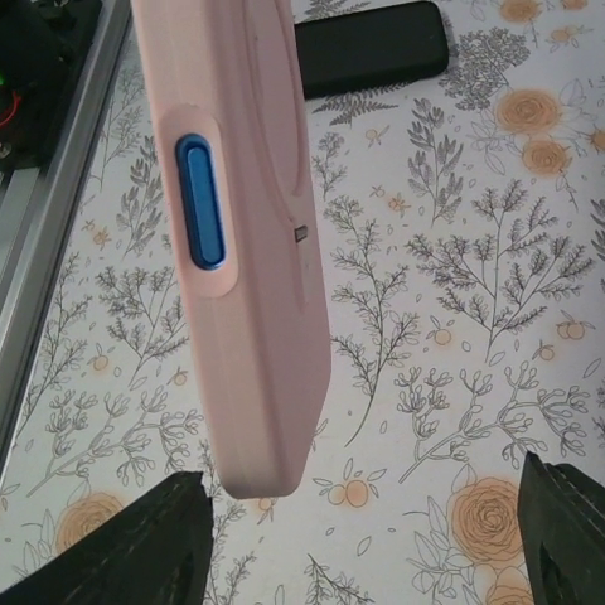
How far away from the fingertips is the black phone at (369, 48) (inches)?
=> 14.8
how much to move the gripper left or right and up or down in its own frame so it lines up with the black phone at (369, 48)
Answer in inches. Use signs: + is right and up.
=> [-0.3, 2.9]
